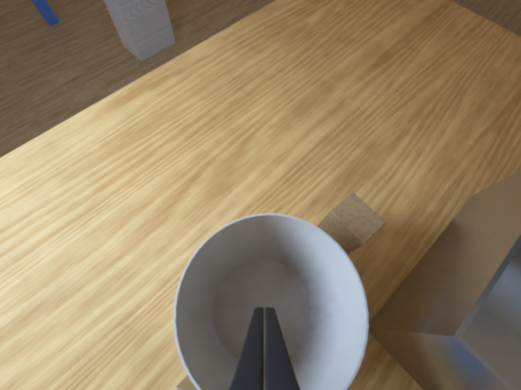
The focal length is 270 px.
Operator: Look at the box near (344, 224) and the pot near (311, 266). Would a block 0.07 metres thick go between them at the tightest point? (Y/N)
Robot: N
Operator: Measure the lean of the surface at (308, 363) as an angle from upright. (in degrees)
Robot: 8
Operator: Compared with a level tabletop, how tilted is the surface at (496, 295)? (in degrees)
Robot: 0
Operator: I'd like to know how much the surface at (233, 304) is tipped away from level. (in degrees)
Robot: 0
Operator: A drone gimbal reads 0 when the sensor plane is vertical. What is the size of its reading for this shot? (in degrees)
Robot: 65
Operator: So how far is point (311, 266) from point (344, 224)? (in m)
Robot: 0.06
